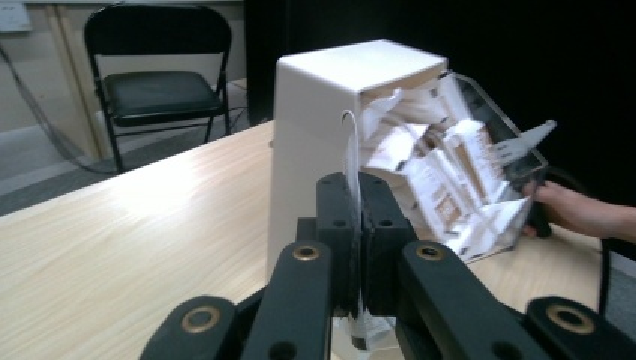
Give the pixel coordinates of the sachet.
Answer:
[351, 158]

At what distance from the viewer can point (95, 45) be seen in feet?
3.129

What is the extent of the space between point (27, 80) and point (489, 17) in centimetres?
158.7

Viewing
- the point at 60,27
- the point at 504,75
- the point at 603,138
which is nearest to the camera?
the point at 603,138

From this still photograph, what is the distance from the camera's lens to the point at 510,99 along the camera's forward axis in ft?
2.924

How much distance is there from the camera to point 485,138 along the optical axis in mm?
260

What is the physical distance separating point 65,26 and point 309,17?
932mm

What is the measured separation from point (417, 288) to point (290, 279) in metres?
0.025

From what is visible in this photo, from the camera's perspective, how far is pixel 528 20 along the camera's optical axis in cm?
81.0

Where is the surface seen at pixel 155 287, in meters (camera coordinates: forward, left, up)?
(0.342, 0.172, -0.113)

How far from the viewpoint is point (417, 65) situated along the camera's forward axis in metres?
0.247

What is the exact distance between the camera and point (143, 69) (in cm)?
152.7

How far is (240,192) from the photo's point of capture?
19.10 inches

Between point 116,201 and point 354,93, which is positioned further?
point 116,201

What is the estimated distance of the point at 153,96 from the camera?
1209 millimetres

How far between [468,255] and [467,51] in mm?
924

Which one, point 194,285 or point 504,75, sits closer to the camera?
point 194,285

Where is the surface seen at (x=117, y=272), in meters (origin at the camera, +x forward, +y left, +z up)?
(0.349, 0.216, -0.099)
